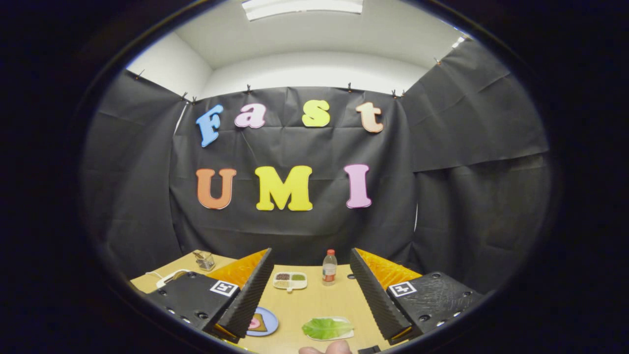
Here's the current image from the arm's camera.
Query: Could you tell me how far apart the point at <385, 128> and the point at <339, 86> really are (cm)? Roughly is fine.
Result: roughly 52 cm
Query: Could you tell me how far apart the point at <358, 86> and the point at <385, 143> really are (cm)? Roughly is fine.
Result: roughly 59 cm
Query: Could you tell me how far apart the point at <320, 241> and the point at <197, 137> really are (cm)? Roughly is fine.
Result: roughly 124 cm
